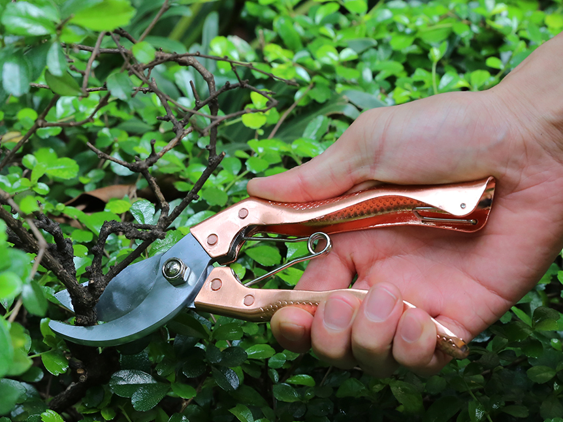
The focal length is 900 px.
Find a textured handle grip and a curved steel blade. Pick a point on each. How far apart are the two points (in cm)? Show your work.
Textured handle grip: at (350, 213), depth: about 40.2 cm
Curved steel blade: at (141, 298), depth: about 37.9 cm
Gap across the image: about 9.8 cm
Depth gap = 40.2 - 37.9 = 2.3 cm
Distance = sqrt(gap across the image^2 + depth gap^2) = sqrt(9.8^2 + 2.3^2) = 10.1 cm
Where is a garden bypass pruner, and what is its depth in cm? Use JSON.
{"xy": [240, 226], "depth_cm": 39.6}
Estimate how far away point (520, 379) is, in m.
0.40
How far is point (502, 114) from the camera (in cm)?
42.0
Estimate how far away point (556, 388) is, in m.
0.39
